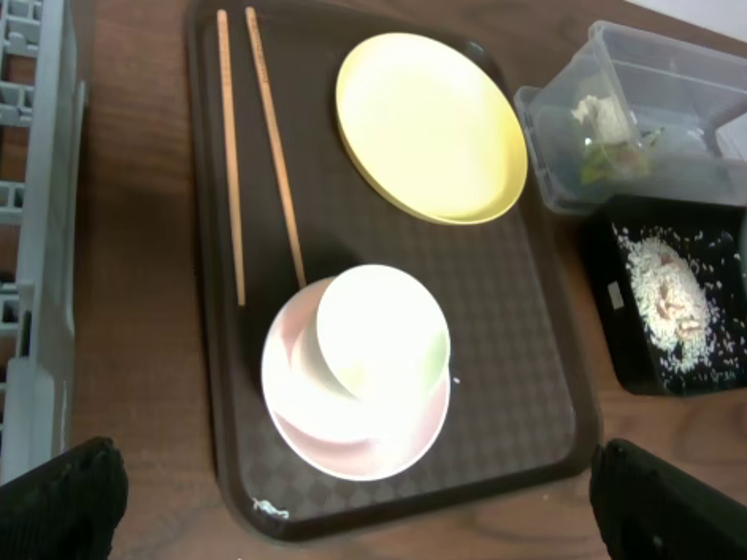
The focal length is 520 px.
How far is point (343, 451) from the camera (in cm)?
31.7
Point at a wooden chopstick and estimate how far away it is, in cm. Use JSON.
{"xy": [289, 203], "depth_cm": 36.9}
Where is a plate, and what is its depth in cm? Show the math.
Location: (430, 124)
Endpoints: (350, 51), (507, 209)
Apparent size = √((507 − 350)² + (209 − 51)²) = 223 px
Physical size ≈ 18.5 cm
Distance from the camera = focal length × physical size ÷ apparent size = 520 × 18.5 ÷ 223 = 43.1 cm
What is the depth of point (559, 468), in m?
0.397
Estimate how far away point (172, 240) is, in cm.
33.1
